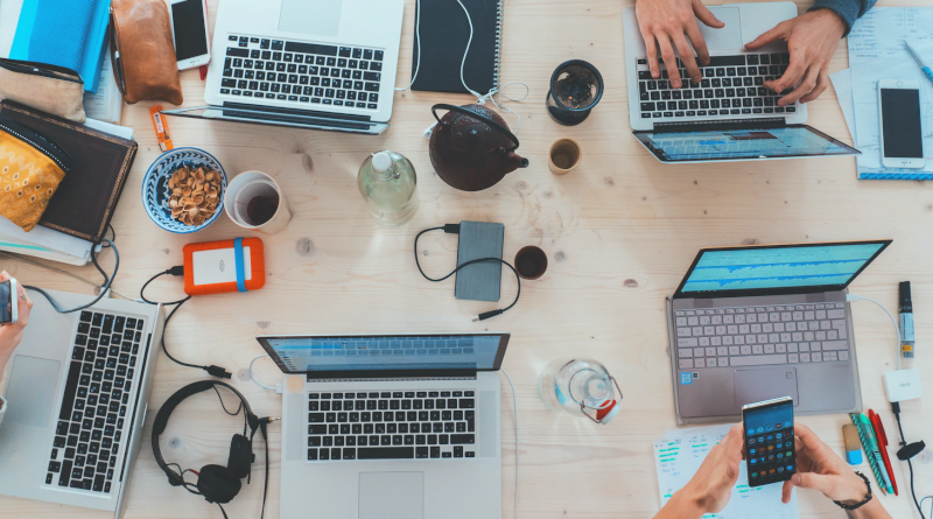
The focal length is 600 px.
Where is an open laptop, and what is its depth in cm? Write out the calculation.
Location: (767, 329)
Edges: (674, 378), (889, 243)
Apparent size = sqrt((889 - 674)^2 + (378 - 243)^2) = 254 px
Real size ≈ 41.8 cm
Distance = focal length * real size / apparent size = 600 * 41.8 / 254 = 98.7 cm
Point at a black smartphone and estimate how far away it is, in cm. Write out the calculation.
Location: (770, 441)
Edges: (769, 483), (770, 400)
Apparent size = sqrt((770 - 769)^2 + (483 - 400)^2) = 83 px
Real size ≈ 12.3 cm
Distance = focal length * real size / apparent size = 600 * 12.3 / 83 = 88.9 cm
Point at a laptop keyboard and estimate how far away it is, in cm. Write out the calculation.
Location: (95, 402)
Edges: (76, 486), (113, 314)
Apparent size = sqrt((113 - 76)^2 + (486 - 314)^2) = 176 px
Real size ≈ 27.1 cm
Distance = focal length * real size / apparent size = 600 * 27.1 / 176 = 92.4 cm
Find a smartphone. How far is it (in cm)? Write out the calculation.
Location: (900, 124)
Edges: (897, 79), (904, 167)
Apparent size = sqrt((904 - 897)^2 + (167 - 79)^2) = 88 px
Real size ≈ 15.3 cm
Distance = focal length * real size / apparent size = 600 * 15.3 / 88 = 104.3 cm
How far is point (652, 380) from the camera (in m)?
0.998
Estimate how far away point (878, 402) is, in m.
1.005
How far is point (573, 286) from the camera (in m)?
1.018
